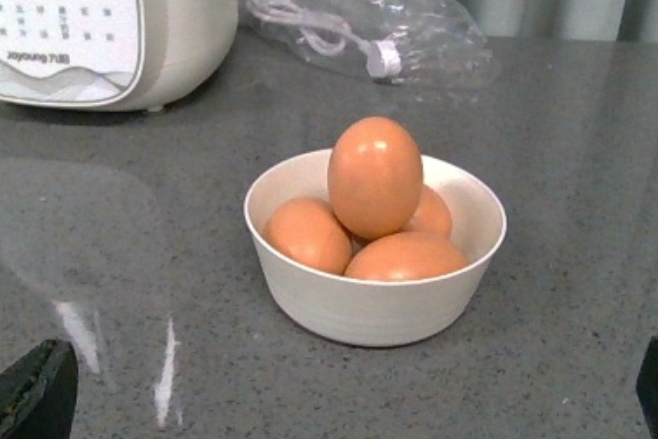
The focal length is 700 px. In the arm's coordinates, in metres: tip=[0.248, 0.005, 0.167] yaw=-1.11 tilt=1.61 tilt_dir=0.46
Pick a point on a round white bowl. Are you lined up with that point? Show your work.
Round white bowl: pixel (375, 309)
Where the gripper would land, going straight down: below the picture
Error right in the picture ~ 0.024 m
Error up in the picture ~ 0.151 m
Picture right, in the arm's axes = (cos(yaw), sin(yaw)) = (cos(-1.11), sin(-1.11)) = (0.445, -0.896)
Picture up, in the arm's axes = (-sin(yaw), cos(yaw)) = (0.896, 0.445)
Move = error right * picture right + error up * picture up = 0.024 * (0.445, -0.896) + 0.151 * (0.896, 0.445) = (0.146, 0.046) m
Goal = tip + move = (0.248, 0.005) + (0.146, 0.046) = (0.394, 0.051) m
Length of the move = sqrt(0.146**2 + 0.046**2) = 0.153 m
Lined up (within 0.02 m)? 0.153 >= 0.02, so no
